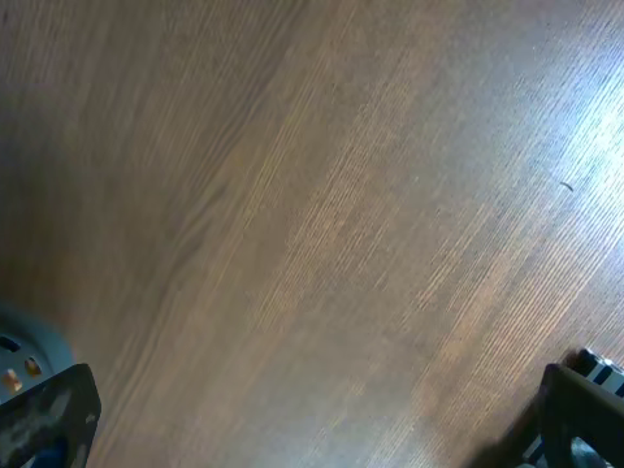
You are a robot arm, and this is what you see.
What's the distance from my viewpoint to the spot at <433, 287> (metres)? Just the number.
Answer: 0.340
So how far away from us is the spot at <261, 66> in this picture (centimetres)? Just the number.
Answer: 31.8
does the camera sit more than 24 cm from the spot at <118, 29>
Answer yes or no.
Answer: yes
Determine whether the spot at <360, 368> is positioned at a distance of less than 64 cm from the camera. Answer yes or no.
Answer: yes
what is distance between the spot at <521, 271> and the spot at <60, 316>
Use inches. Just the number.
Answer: 16.2
